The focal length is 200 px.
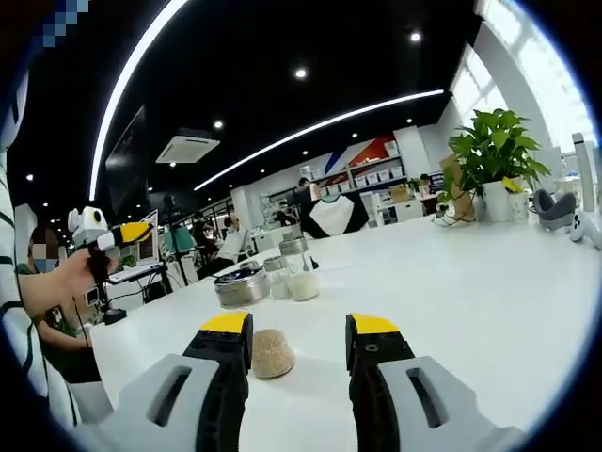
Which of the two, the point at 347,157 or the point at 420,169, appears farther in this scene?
the point at 347,157

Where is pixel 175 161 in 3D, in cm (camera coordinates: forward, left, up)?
(299.7, 226.3, 117.7)

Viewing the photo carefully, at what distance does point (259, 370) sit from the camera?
166 mm

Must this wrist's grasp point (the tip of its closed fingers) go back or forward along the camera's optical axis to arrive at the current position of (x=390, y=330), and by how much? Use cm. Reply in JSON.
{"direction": "back", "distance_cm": 4.7}

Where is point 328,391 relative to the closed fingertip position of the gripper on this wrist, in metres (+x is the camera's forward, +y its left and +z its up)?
(0.008, -0.016, -0.098)

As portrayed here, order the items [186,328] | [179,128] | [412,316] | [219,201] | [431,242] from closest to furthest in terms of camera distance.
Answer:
[412,316]
[186,328]
[431,242]
[179,128]
[219,201]

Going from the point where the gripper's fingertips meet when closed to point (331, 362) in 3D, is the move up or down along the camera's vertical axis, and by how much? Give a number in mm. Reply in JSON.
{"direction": "down", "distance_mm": 95}

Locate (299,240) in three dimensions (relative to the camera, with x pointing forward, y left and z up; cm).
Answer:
(36.9, -0.1, -2.8)

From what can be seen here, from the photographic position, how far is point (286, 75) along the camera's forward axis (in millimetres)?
2259

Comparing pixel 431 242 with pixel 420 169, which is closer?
pixel 431 242

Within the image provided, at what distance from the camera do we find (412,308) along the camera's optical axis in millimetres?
229

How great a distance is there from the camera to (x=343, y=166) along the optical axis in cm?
520.4

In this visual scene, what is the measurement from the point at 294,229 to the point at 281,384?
161.48 inches

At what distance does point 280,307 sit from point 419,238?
19.04 inches

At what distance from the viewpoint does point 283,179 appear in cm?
559.0

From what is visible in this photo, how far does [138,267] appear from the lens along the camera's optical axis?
72.7 cm

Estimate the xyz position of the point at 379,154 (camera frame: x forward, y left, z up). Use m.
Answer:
(4.690, -2.120, 1.862)

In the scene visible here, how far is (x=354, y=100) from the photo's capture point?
327.9 cm

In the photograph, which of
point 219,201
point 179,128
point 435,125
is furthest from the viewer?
point 219,201

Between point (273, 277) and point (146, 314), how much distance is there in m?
0.438

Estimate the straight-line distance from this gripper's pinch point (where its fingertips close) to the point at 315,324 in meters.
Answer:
0.173

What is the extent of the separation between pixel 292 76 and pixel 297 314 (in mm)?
3071

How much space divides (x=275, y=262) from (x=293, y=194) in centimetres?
398.9

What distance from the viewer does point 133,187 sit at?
2.249ft

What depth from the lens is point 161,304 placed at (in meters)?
0.509

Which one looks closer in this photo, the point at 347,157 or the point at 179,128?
the point at 179,128

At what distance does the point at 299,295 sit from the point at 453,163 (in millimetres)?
623
